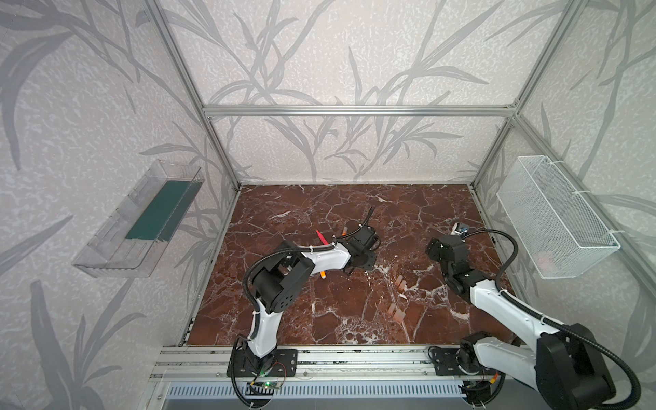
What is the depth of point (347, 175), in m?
1.250
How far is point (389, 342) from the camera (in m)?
0.793
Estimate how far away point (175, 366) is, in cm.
75.4
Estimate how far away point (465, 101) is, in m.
0.969
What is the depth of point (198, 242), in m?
0.981
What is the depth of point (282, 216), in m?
1.111
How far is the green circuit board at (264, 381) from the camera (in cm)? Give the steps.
Edges: (248, 381), (279, 381)
True size ≈ 8.5 cm
Size in pixels = 279 − 248 = 31 px
Focal length ≈ 250 px
Depth = focal length × true size / size in pixels = 250 × 8.5 / 31 = 68.5 cm
